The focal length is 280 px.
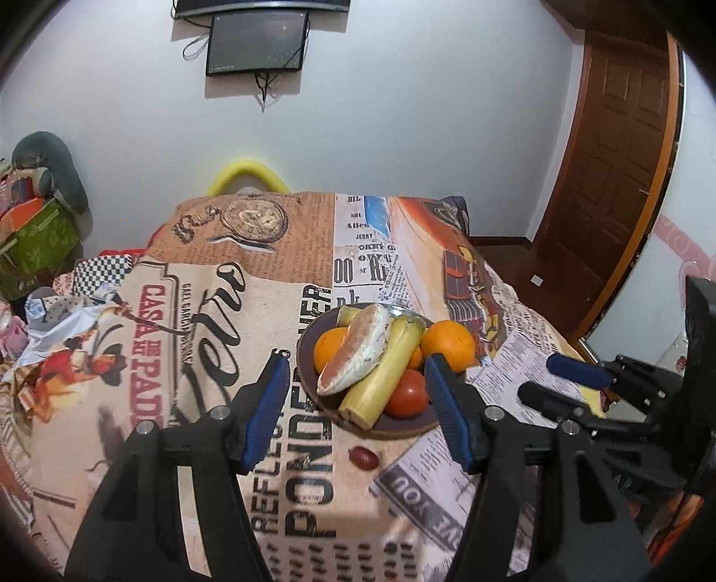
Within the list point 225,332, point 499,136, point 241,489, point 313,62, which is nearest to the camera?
point 241,489

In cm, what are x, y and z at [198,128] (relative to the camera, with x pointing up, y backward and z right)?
(68.2, -88.4, -68.2)

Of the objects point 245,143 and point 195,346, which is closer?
point 195,346

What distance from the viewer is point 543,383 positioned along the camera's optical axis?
0.993 ft

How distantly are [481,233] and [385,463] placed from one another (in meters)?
1.909

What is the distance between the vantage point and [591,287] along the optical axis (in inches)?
56.77

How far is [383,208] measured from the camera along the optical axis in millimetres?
567

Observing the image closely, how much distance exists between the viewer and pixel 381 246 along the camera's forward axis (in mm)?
486

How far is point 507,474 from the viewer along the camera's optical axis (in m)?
0.051

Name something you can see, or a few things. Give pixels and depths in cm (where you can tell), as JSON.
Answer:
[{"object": "banana", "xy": [384, 374], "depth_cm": 22.3}, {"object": "tomato", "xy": [406, 394], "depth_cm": 23.6}, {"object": "door", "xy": [627, 179]}, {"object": "pomelo wedge", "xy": [355, 356], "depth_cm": 21.5}, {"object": "cloth", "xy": [351, 496], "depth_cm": 18.8}, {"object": "dark plate", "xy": [404, 425], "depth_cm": 23.7}]

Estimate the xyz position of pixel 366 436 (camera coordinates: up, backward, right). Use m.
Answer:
(-0.141, -0.236, 0.008)

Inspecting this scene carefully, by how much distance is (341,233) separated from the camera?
1.678 ft

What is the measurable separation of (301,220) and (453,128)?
121.4 cm

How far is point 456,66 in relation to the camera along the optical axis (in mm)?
1002

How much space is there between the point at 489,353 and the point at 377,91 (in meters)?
1.213

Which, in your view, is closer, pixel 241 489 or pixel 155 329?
pixel 241 489

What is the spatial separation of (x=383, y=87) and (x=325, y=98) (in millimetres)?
278

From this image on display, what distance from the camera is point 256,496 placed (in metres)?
0.172
